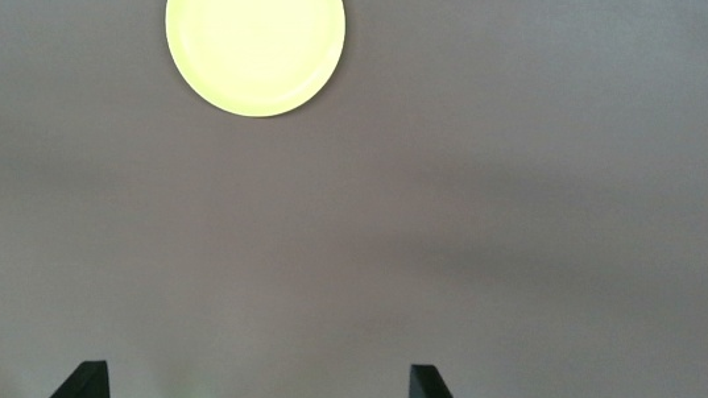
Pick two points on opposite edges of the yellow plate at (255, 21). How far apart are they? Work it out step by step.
Physical size: about 18.7 cm
Edges: (165, 23), (344, 23)
Size in pixels = 344 - 165 = 179 px
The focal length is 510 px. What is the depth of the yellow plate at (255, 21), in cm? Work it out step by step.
Distance = focal length * physical size / size in pixels = 510 * 18.7 / 179 = 53.3 cm
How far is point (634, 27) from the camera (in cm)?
52.7
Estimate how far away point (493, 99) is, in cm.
55.7
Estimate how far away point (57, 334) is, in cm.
67.8
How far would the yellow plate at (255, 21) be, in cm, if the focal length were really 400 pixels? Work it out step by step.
Distance = focal length * physical size / size in pixels = 400 * 18.7 / 179 = 41.8 cm
